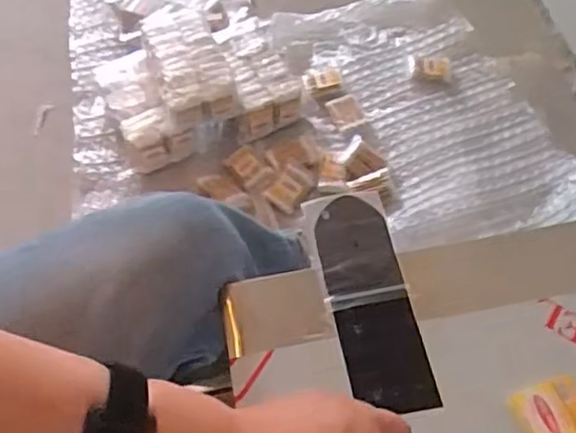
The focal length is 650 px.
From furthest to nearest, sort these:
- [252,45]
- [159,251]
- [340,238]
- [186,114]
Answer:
[252,45] → [186,114] → [340,238] → [159,251]

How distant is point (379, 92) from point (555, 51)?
0.350 meters

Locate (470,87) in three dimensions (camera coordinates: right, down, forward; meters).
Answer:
(0.334, -0.236, 1.175)

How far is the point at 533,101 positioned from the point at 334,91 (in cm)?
35.7

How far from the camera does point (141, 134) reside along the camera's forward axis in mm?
1067

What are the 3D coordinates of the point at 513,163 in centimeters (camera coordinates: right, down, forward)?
(38.4, -9.0, 110.0)

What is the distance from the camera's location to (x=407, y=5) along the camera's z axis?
1.275m

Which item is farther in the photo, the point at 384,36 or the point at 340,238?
the point at 384,36

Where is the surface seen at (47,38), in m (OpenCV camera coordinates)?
(-0.487, -0.360, 1.293)

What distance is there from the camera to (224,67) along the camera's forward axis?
1053 millimetres

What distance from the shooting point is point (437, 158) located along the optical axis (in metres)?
1.101

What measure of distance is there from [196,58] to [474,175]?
1.649ft

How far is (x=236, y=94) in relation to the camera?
105.5 centimetres

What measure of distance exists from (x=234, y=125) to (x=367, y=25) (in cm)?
35.8

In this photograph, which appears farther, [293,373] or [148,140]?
[148,140]

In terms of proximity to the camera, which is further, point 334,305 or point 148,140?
point 148,140

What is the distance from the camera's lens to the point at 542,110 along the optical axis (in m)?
1.149

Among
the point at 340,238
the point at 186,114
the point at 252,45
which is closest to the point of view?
the point at 340,238

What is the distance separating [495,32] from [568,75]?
0.539 ft

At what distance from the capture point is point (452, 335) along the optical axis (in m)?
0.495

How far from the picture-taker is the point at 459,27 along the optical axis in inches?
49.04

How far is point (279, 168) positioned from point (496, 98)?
422mm

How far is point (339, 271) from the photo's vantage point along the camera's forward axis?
51.9cm
